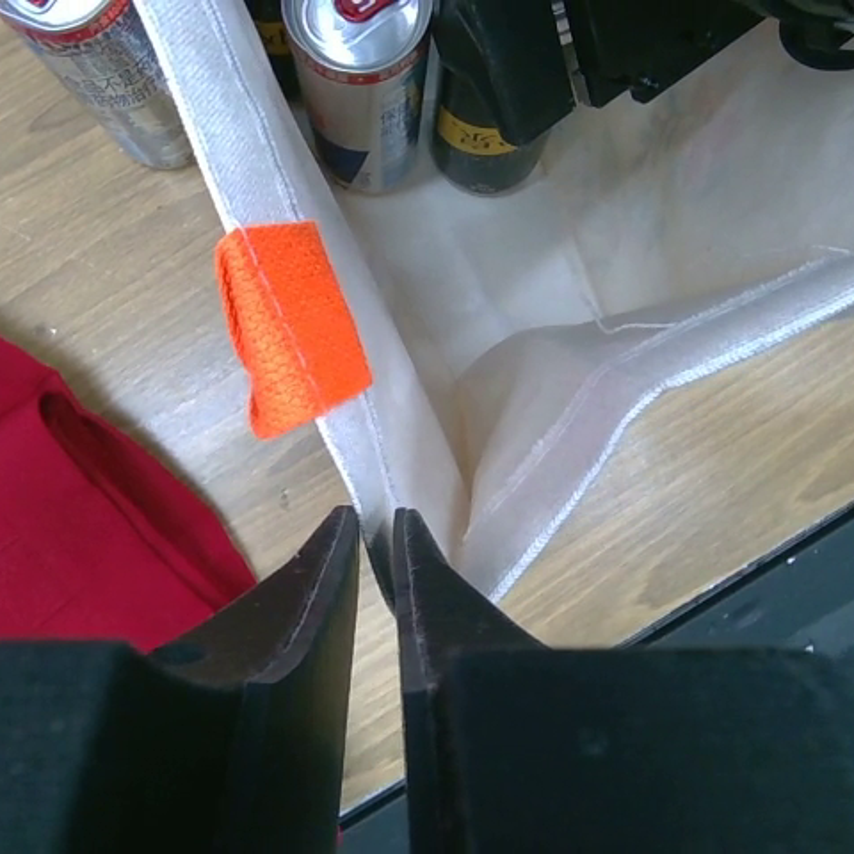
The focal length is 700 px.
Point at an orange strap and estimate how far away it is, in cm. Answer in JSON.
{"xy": [296, 338], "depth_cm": 13.1}
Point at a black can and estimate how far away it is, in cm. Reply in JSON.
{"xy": [474, 155], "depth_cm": 30.9}
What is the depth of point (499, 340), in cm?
36.8
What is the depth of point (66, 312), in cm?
36.1
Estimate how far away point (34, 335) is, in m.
0.36
